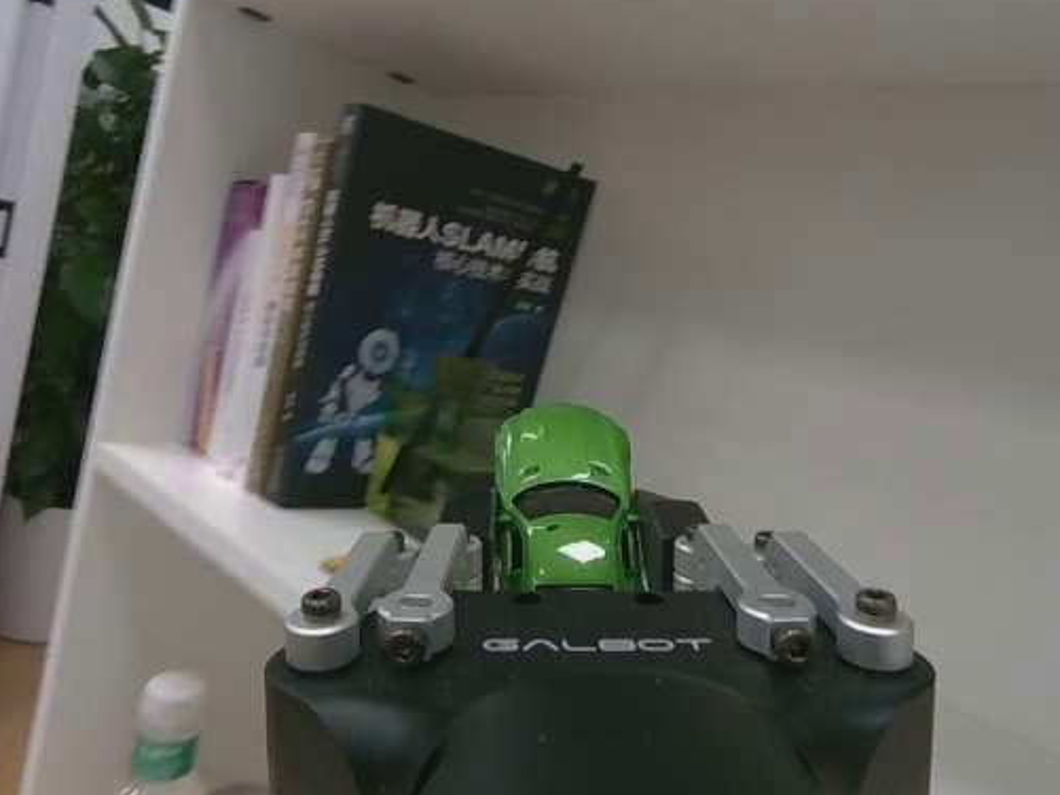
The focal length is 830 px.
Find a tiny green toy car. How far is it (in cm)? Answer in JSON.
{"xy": [563, 455], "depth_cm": 20.9}
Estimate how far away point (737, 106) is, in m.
0.55
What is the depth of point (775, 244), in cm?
52.3
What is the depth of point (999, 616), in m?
0.41
